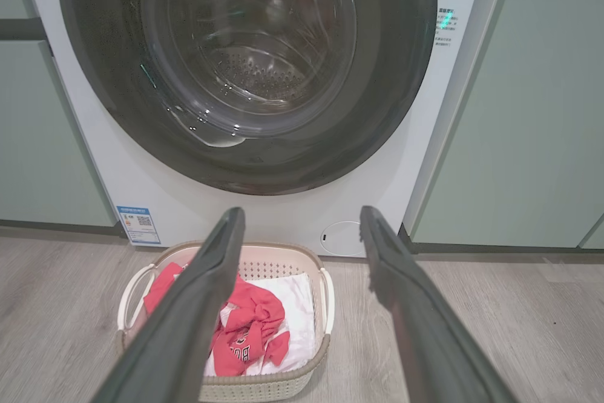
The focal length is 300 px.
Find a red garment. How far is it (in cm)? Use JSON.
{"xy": [241, 338], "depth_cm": 43.2}
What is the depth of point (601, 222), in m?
0.645
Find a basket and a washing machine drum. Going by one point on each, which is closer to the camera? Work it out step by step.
Basket: pixel (271, 260), depth ≈ 56.9 cm
Washing machine drum: pixel (255, 66), depth ≈ 47.0 cm
Comparison: 47.0 < 56.9
Answer: washing machine drum
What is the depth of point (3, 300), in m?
0.589
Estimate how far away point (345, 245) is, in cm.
67.0
